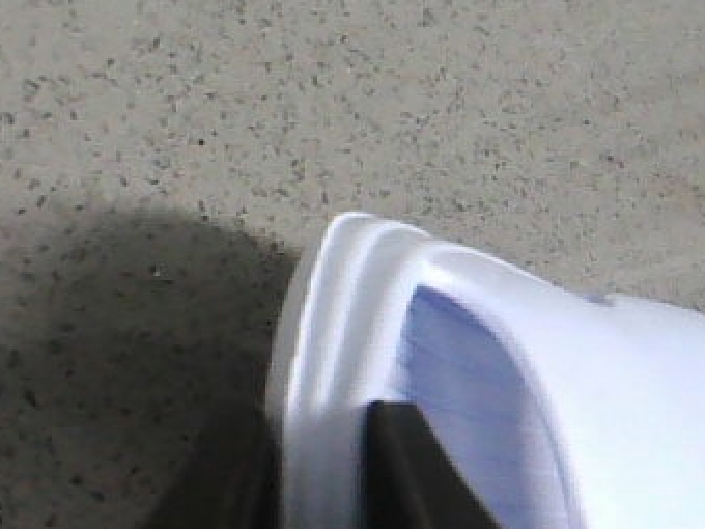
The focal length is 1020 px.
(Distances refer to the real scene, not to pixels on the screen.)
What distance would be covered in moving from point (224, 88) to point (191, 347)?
0.210 feet

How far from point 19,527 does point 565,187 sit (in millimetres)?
231

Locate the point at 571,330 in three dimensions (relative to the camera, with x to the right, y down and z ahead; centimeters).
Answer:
(3.3, 1.0, 15.9)

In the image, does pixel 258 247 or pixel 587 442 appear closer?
pixel 587 442

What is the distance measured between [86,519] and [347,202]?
0.356ft

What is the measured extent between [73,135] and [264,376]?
0.066 m

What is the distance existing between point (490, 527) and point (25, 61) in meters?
0.145

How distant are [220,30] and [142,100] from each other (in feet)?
0.114

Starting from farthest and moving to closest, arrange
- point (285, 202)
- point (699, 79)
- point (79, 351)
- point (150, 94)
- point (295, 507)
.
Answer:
point (699, 79) > point (285, 202) > point (150, 94) > point (79, 351) > point (295, 507)

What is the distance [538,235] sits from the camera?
331 millimetres

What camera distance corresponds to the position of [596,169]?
0.374 metres

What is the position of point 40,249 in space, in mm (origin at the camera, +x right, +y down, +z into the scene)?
(-58, -3, 190)

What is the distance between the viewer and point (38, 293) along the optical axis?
0.187m

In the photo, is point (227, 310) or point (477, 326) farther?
point (227, 310)

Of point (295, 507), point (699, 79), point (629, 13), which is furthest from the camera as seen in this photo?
point (699, 79)

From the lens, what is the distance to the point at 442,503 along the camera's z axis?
9.2 centimetres

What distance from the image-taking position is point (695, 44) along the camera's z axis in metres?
0.486

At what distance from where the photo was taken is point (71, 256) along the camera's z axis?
194 mm

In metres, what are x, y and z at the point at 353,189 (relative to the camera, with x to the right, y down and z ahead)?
(0.000, -0.019, 0.264)

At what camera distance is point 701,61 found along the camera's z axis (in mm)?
487

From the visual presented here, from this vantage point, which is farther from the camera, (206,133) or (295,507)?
(206,133)

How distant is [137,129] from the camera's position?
0.214 meters

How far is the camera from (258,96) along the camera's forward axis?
0.245 meters
